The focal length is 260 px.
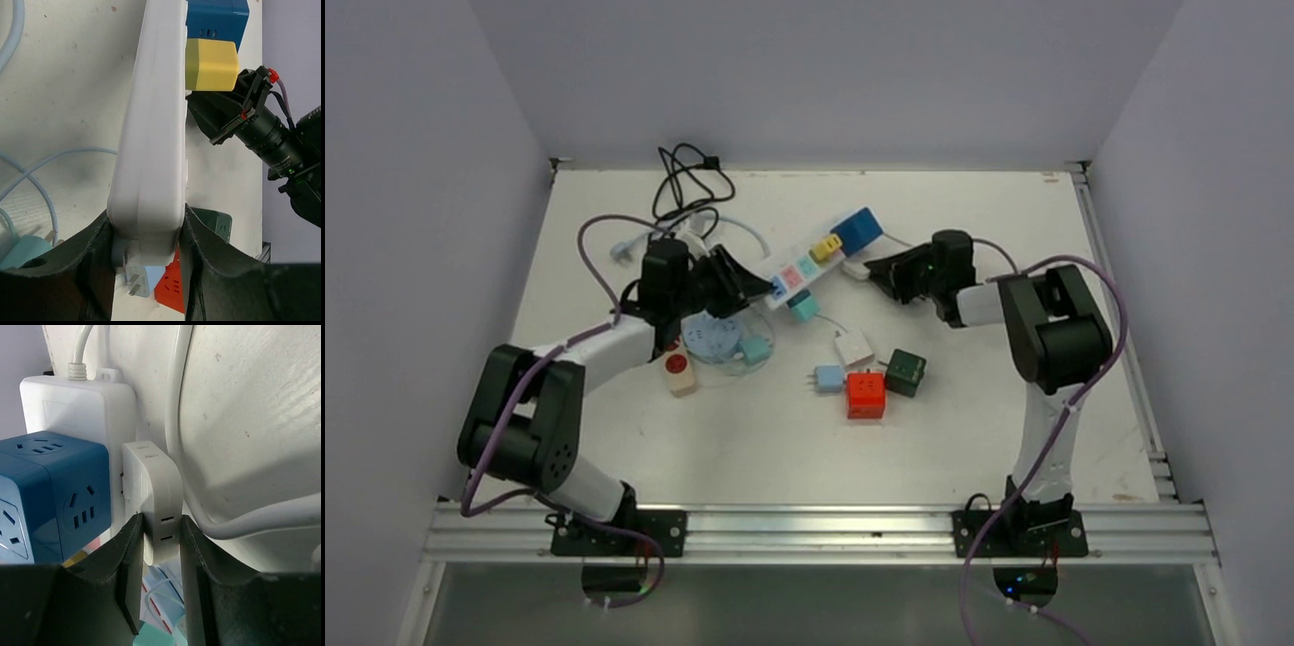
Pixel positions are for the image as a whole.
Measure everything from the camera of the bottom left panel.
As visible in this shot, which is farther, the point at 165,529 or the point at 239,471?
the point at 165,529

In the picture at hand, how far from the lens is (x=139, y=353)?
13.6 cm

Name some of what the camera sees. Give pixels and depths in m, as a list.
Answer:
- blue cube (33, 492): 0.118 m
- white USB charger plug (157, 495): 0.126 m

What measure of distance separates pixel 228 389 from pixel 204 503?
7.4cm

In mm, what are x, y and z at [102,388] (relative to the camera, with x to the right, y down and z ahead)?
(-32, -53, 144)

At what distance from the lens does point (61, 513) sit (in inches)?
5.34

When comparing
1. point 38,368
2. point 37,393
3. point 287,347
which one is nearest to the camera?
point 287,347

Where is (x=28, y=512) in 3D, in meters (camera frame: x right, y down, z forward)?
(-0.060, 0.012, 0.119)

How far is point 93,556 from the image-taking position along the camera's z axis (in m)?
0.09

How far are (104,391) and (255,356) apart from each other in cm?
9.1

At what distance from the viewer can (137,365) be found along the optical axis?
146 millimetres

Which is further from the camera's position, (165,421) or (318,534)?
(165,421)

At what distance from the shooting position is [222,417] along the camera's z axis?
0.331ft

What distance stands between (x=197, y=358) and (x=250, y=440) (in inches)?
1.44

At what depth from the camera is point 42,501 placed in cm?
12.4

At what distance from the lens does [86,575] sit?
2.68 inches

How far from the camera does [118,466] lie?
0.16 metres

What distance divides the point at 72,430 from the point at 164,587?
0.28 meters
